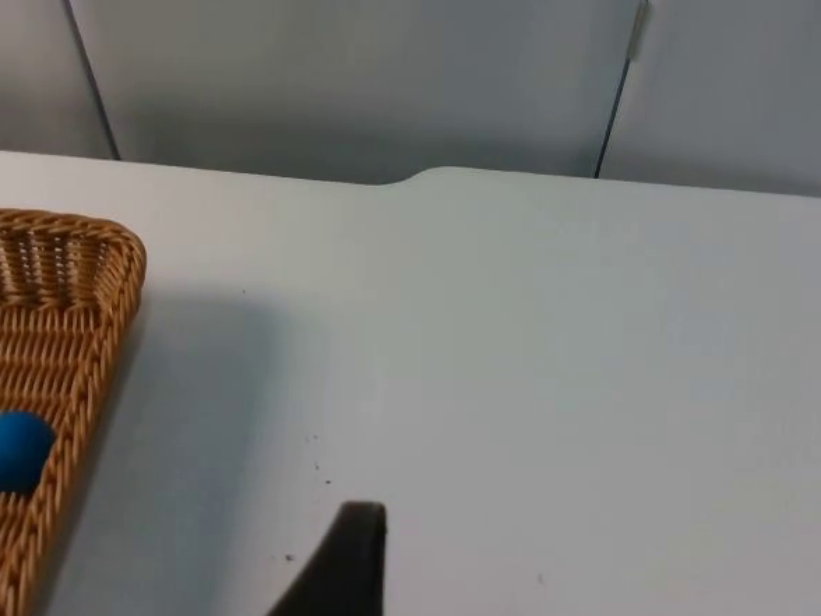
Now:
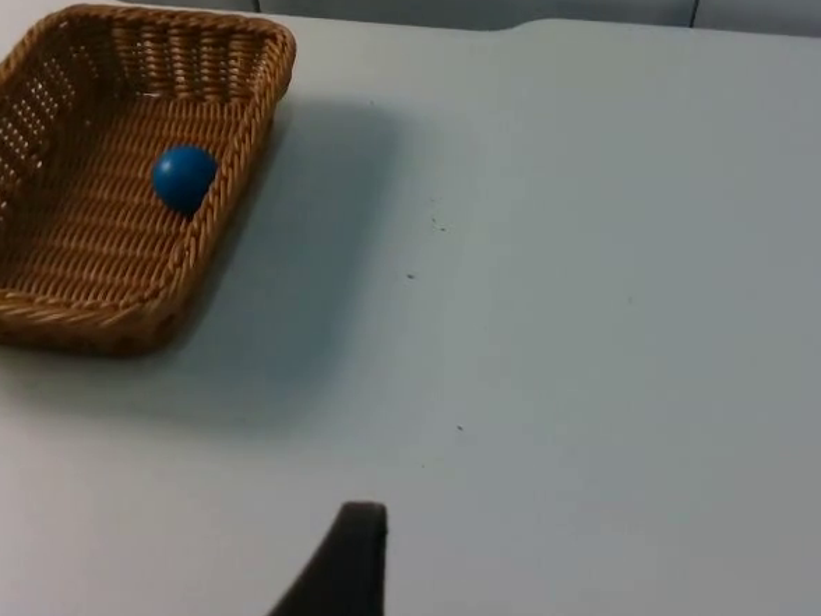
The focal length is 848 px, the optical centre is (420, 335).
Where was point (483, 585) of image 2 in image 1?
out of view
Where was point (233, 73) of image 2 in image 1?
[73, 275]
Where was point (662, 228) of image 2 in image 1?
[572, 470]
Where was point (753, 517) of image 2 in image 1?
out of view
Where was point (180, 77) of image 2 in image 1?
[8, 279]
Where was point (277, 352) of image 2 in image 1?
out of view
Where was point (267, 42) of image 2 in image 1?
[111, 251]
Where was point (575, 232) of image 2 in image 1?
[477, 479]
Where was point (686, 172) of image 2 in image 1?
[596, 386]
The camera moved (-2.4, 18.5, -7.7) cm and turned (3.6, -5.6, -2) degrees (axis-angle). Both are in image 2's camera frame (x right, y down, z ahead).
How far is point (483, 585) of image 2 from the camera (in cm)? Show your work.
Match in image 1: out of view, so can't triangulate
Depth by eye ≈ 40.3 cm
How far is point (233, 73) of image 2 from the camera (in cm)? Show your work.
Match in image 1: (73, 275)
Lens distortion: small
With the camera's turn undone = (73, 275) rotated by (-3.6, 5.6, 2) degrees = (168, 319)
Shift in y = 319 - 73 = 246 px
Pixels from centre = 319 - 335 = -16 px
Depth = (focal length · move down - pixels from centre · move ahead) / shift = (848 · 18.5 - (-16) · (-7.7)) / 246 = (15688 - 123.2) / 246 = 15564.8 / 246 = 63.3 cm
